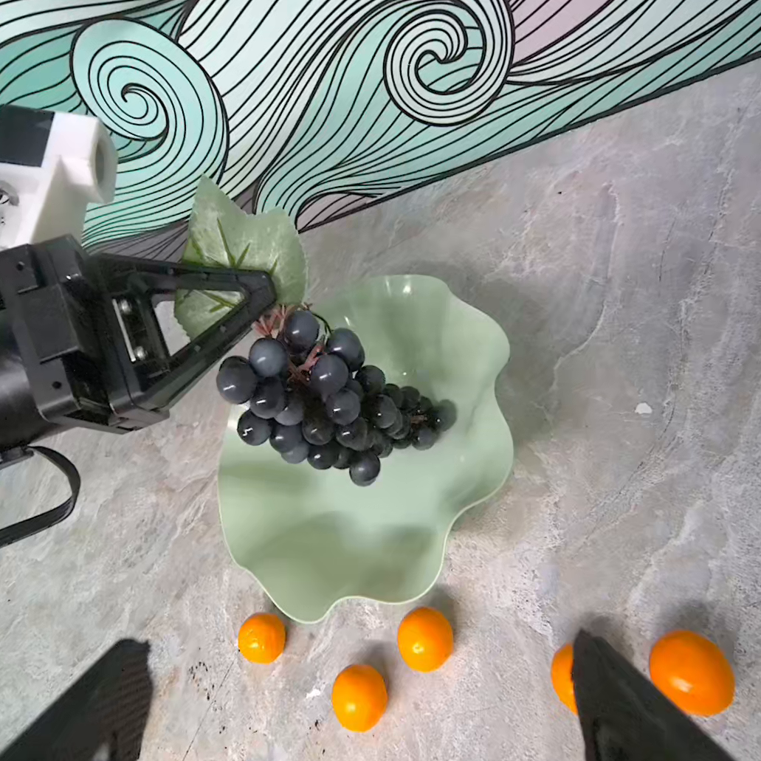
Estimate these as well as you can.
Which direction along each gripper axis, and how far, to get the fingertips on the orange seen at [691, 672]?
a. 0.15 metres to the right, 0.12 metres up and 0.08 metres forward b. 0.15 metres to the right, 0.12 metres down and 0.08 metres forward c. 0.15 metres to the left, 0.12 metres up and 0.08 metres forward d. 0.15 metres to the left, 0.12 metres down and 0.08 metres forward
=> b
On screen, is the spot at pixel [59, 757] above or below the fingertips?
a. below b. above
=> a
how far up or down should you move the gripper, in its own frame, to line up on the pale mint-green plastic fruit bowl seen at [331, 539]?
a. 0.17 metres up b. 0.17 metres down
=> b
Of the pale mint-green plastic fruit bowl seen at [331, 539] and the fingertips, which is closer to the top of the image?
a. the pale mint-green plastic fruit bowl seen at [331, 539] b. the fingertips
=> a
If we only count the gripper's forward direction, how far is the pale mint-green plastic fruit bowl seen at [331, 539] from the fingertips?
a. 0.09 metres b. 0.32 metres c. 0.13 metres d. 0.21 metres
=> d
